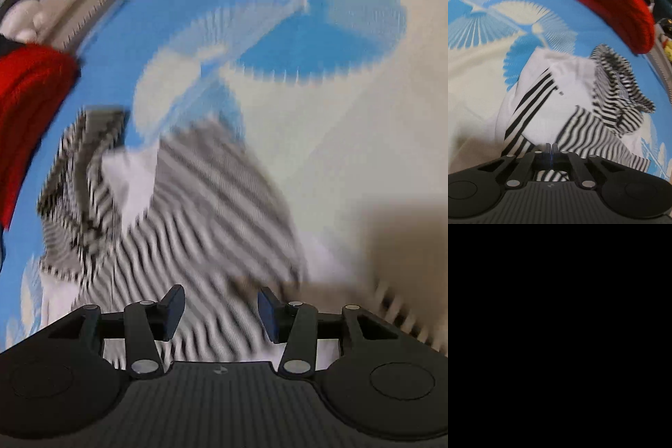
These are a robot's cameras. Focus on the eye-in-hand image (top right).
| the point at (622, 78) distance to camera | 40 cm |
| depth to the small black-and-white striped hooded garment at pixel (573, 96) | 27 cm |
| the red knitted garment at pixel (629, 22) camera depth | 42 cm |
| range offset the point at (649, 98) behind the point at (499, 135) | 36 cm |
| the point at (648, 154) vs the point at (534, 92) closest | the point at (534, 92) |
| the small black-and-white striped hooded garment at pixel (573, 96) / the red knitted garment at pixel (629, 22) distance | 51 cm |
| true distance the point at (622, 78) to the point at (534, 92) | 33 cm |
